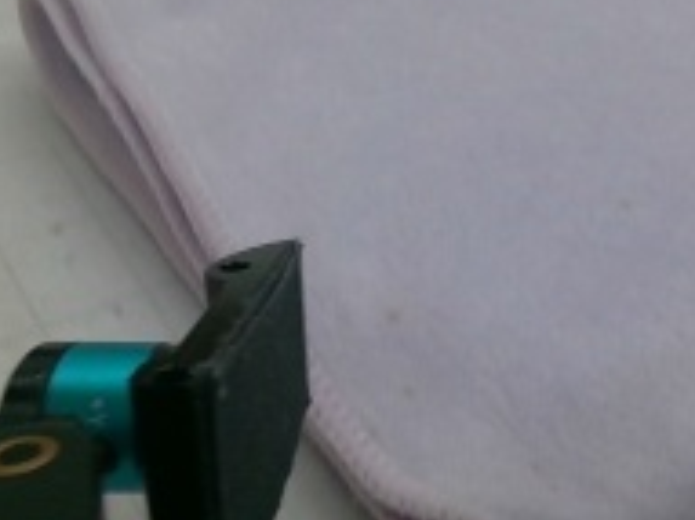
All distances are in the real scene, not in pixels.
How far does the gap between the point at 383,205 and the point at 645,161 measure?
0.08 meters

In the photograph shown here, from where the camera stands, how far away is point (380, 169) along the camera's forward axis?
185 millimetres

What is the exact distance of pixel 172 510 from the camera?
7.2 centimetres

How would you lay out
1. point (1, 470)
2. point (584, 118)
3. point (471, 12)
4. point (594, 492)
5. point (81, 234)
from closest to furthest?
point (1, 470)
point (594, 492)
point (81, 234)
point (584, 118)
point (471, 12)

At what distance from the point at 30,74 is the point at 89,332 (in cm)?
8.3

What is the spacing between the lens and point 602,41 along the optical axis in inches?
9.54

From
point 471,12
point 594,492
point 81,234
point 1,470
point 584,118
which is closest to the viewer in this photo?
point 1,470

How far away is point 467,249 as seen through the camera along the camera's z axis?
0.561 feet

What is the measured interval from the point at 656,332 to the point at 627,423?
0.089 feet

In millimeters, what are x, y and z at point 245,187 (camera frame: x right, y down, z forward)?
(-21, -16, 172)

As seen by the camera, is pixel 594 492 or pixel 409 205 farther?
pixel 409 205

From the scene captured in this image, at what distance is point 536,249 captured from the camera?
6.86 inches

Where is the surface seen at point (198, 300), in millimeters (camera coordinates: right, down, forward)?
(-29, 8, 162)

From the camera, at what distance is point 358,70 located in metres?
0.21

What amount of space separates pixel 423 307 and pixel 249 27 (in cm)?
9.5

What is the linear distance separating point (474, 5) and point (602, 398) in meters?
0.14

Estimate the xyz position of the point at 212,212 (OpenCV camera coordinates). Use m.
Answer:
(-0.026, -0.009, 0.159)

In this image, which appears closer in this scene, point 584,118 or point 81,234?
point 81,234

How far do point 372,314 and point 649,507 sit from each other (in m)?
0.06

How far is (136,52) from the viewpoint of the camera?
0.19 meters

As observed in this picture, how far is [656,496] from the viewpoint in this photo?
0.13 meters

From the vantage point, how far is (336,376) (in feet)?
0.45

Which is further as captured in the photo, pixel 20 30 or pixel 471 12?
pixel 471 12
